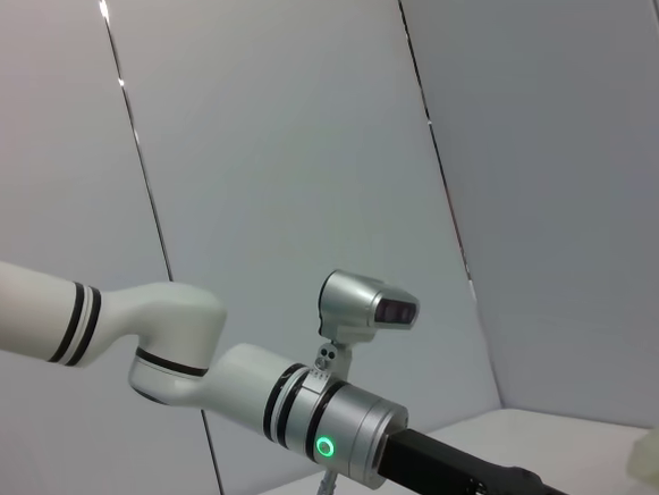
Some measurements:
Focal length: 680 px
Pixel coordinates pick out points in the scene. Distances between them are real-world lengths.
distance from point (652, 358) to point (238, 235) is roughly 0.495 m
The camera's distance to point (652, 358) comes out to 0.702 m.
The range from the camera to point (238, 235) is 0.881 m.
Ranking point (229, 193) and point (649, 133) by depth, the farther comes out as point (229, 193).
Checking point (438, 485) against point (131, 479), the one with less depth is point (438, 485).
